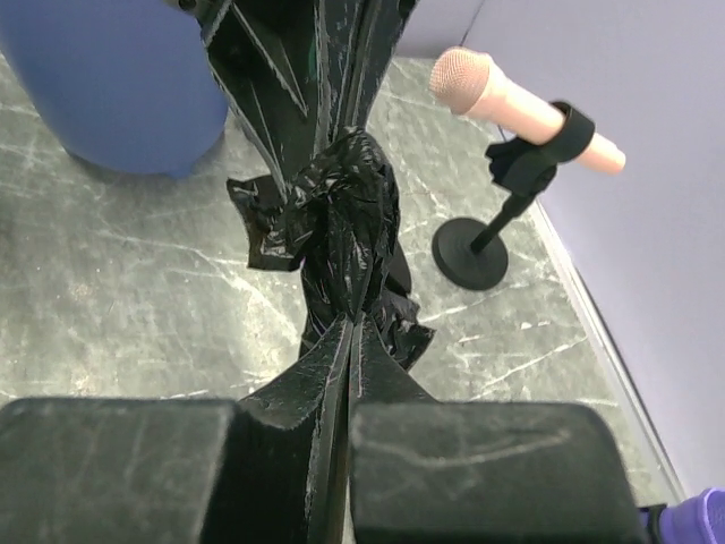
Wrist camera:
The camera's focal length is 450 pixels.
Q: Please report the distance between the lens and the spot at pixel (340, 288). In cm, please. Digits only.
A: 14.0
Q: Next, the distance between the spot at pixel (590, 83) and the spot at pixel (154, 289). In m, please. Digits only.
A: 0.617
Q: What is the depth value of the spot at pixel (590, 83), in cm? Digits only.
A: 60.6
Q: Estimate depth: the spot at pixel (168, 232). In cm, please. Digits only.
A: 51.4
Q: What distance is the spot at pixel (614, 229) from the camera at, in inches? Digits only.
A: 24.0
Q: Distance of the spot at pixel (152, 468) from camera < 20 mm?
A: No.
